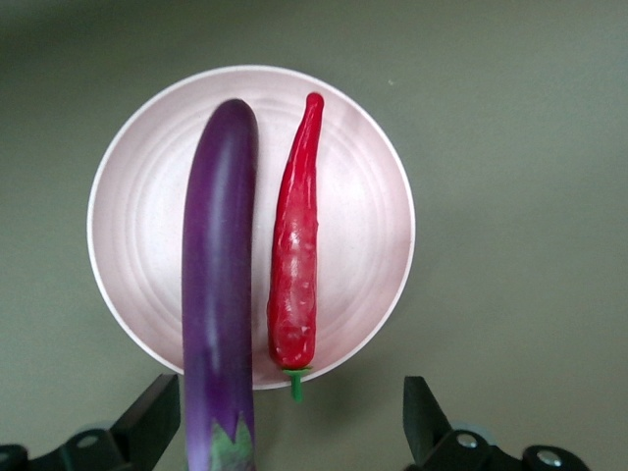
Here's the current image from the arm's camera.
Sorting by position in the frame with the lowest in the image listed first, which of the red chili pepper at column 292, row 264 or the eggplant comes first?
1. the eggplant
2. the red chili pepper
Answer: 2. the red chili pepper
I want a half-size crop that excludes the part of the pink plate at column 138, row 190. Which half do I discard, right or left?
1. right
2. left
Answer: 2. left
